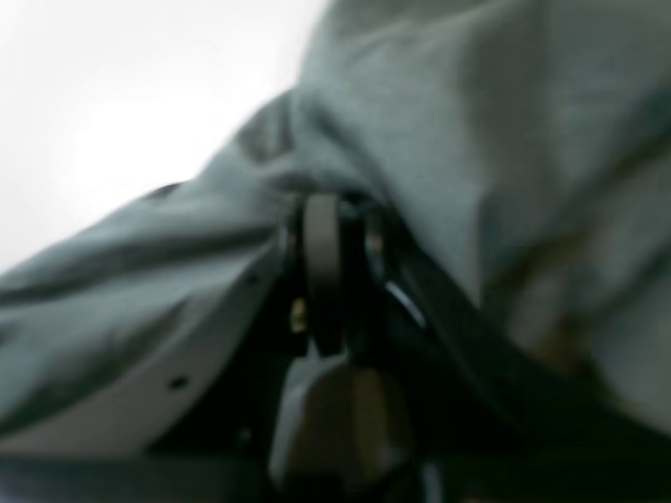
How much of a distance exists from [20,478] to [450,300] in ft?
0.225

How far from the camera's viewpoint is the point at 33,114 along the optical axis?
0.194 meters

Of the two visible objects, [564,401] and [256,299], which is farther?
[256,299]

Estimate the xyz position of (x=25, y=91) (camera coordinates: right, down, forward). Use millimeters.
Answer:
(-158, -82, 198)

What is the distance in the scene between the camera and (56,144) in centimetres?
18.6

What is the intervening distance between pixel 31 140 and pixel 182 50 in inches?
3.55

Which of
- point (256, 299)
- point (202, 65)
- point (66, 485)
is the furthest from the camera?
point (202, 65)

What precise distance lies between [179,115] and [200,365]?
140 millimetres

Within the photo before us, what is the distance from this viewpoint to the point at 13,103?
0.199 meters

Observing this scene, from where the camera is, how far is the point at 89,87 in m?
0.186

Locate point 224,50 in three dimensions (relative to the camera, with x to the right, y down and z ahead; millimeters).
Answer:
(-48, -88, 168)

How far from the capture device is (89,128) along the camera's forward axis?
0.182m

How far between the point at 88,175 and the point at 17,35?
0.105m

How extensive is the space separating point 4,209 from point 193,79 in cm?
11.4

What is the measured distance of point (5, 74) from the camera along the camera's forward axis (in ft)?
0.672

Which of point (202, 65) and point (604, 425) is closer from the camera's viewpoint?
point (604, 425)

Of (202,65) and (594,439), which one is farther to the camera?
(202,65)

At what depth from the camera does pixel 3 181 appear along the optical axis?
0.629 ft

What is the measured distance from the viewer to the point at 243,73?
164mm

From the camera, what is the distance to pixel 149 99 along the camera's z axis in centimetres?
17.4

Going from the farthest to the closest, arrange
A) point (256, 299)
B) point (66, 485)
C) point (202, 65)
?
point (202, 65) > point (256, 299) > point (66, 485)

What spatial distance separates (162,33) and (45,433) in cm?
18.5

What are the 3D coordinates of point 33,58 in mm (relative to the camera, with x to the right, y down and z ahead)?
(-157, -100, 201)
